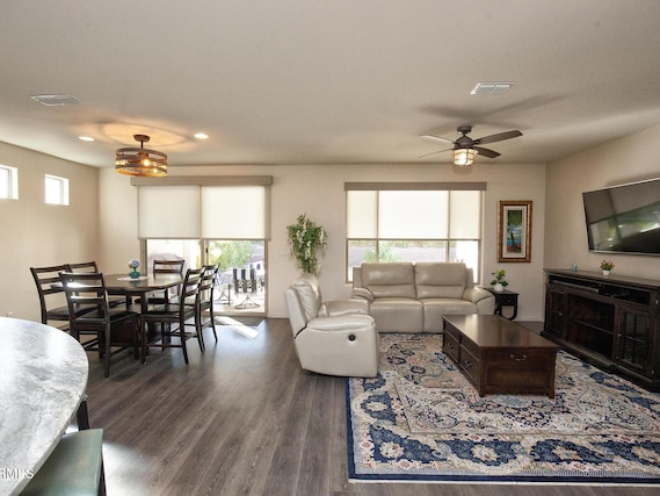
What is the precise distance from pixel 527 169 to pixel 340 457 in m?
5.45

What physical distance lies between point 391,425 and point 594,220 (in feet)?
12.4

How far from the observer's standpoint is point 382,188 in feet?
18.6

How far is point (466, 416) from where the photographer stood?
103 inches

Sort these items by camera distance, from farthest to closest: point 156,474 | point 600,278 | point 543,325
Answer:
point 543,325
point 600,278
point 156,474

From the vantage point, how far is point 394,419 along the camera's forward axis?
256 cm

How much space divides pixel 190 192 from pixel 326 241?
8.34ft

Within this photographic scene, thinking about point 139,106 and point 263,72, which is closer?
point 263,72

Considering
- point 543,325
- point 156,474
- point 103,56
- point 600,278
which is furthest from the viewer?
point 543,325

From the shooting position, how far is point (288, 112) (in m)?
3.39

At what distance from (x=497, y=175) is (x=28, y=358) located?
6.13 meters

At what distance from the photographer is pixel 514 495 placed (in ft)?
6.05

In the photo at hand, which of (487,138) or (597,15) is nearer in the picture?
(597,15)

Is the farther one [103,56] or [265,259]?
[265,259]

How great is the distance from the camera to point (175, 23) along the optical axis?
199cm

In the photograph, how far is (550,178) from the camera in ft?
18.2

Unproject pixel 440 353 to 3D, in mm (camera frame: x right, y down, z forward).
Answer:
(1284, 1235, 3984)

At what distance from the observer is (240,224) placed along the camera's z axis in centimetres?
586

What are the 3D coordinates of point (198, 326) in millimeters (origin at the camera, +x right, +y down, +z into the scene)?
(-1574, 944, 3994)

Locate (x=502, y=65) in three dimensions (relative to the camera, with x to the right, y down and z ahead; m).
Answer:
(1.26, -1.33, 2.50)

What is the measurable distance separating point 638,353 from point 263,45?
173 inches

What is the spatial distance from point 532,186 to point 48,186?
7.85m

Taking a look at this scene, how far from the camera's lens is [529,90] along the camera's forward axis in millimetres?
2910
